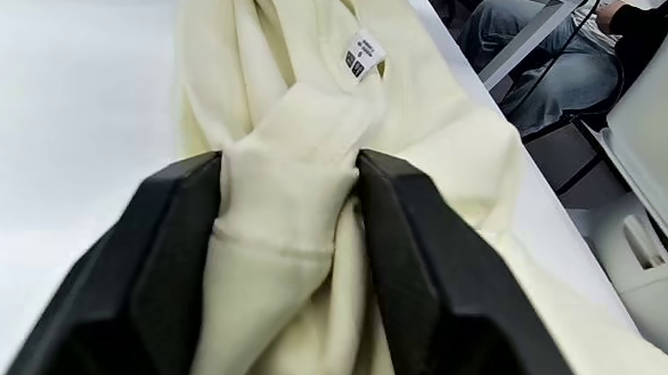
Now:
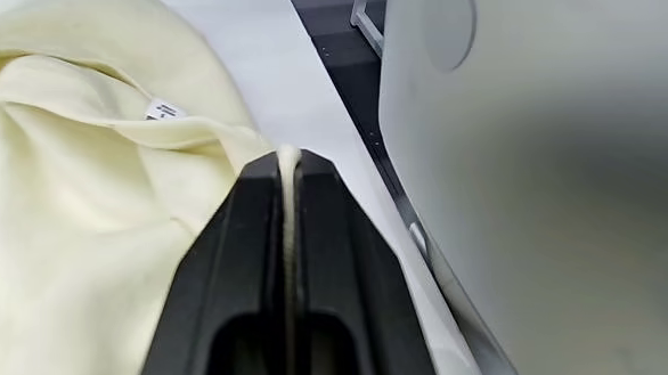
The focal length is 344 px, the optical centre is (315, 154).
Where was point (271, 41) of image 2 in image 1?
[426, 29]
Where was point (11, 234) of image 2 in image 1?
[313, 102]
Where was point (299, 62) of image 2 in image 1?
[453, 56]
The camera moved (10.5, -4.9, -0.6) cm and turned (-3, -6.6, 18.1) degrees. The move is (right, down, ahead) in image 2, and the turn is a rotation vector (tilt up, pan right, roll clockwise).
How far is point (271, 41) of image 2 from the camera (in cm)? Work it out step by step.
Same point in image 1: (426, 29)
Lens distortion: small
Corrected for the turn = (426, 29) rotated by (3, 6.6, -18.1) degrees = (423, -34)
Parallax in x = 423 - 271 = 152 px
Pixels from centre = 423 - 315 = 108 px
Depth = (focal length * move right - pixels from centre * move ahead) / parallax = (344 * 10.5 - 108 * (-0.6)) / 152 = (3612 - (-64.8)) / 152 = 3676.8 / 152 = 24.2 cm
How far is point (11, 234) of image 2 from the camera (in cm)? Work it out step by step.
Same point in image 1: (313, 102)
Lens distortion: small
Corrected for the turn = (313, 102) rotated by (3, 6.6, -18.1) degrees = (333, 80)
Parallax in x = 333 - 11 = 322 px
Pixels from centre = 333 - 315 = 18 px
Depth = (focal length * move right - pixels from centre * move ahead) / parallax = (344 * 10.5 - 18 * (-0.6)) / 322 = (3612 - (-10.8)) / 322 = 3622.8 / 322 = 11.3 cm
